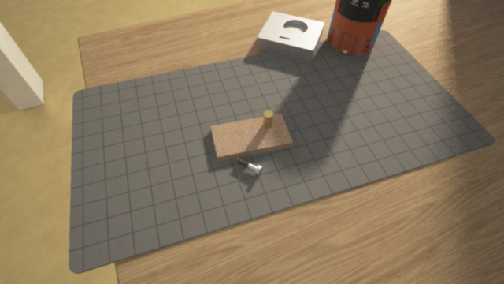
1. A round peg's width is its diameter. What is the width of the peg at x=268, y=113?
approx. 1 centimeter
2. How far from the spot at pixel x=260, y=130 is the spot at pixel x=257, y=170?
approx. 6 centimeters
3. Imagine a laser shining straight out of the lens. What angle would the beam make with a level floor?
approx. 54 degrees
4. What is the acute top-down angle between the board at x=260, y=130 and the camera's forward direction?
approx. 75 degrees
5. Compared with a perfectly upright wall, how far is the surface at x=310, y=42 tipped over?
approx. 90 degrees
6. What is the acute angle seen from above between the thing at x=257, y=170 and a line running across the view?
approx. 29 degrees
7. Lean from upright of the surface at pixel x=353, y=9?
approx. 0 degrees
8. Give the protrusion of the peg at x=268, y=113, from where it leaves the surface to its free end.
approx. 2 centimeters
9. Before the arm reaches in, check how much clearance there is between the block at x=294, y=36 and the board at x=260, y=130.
approx. 12 centimeters
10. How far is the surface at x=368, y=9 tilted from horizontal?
approx. 90 degrees
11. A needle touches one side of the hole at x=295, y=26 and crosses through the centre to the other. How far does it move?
approx. 4 centimeters
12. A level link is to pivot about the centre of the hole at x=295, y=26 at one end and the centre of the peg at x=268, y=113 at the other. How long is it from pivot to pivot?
approx. 20 centimeters
